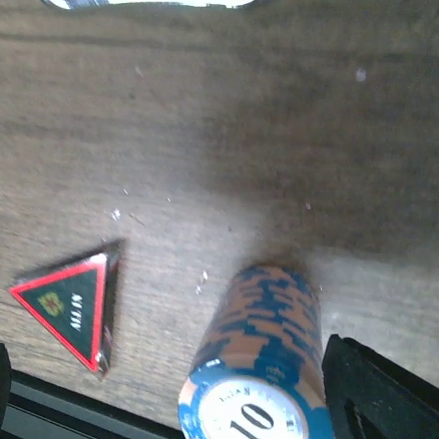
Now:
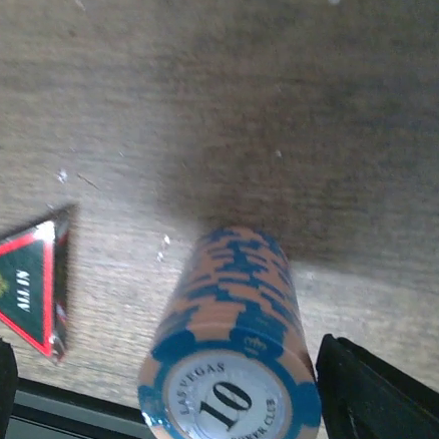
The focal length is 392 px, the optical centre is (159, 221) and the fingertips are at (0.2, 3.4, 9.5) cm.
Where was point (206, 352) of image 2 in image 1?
[234, 378]
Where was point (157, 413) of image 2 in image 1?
[194, 428]
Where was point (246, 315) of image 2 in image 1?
[268, 347]
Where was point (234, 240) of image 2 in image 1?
[264, 279]
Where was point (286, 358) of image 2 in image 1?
[302, 386]
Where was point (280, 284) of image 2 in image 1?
[303, 321]
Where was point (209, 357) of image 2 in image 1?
[238, 382]
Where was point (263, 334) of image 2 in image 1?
[282, 364]
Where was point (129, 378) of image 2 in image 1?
[165, 398]
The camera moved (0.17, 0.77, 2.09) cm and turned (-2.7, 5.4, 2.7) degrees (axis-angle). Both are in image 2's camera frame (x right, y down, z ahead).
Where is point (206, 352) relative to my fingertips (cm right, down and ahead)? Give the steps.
Same point in image 1: (234, 378)
Lens distortion: small
Corrected for the turn = (234, 378) rotated by (2.7, -5.4, -2.7) degrees = (202, 352)
Shift in x = 202 - 206 = -4 px, too small to triangulate
Estimated depth ≈ 8.2 cm
Right of the camera = (x - centre x) × depth / focal length = (206 - 159) × 8.2 / 392 = 1.0 cm
Down from the camera = (y - centre y) × depth / focal length = (352 - 221) × 8.2 / 392 = 2.7 cm
Offset = (right, down, depth) - fingertips = (1.0, 2.7, 8.2) - (0.2, 3.4, 9.5) = (0.8, -0.7, -1.3) cm
Between the fingers? maybe
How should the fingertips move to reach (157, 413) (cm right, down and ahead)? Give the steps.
Same point in image 1: (194, 428)
Lens distortion: small, but the point shifts too little to triangulate reliably
Estimated depth ≈ 8.9 cm
Right of the camera = (x - centre x) × depth / focal length = (157 - 159) × 8.9 / 392 = 0.0 cm
Down from the camera = (y - centre y) × depth / focal length = (413 - 221) × 8.9 / 392 = 4.4 cm
Offset = (right, down, depth) - fingertips = (0.0, 4.4, 8.9) - (0.2, 3.4, 9.5) = (-0.2, 1.0, -0.6) cm
Between the fingers? yes
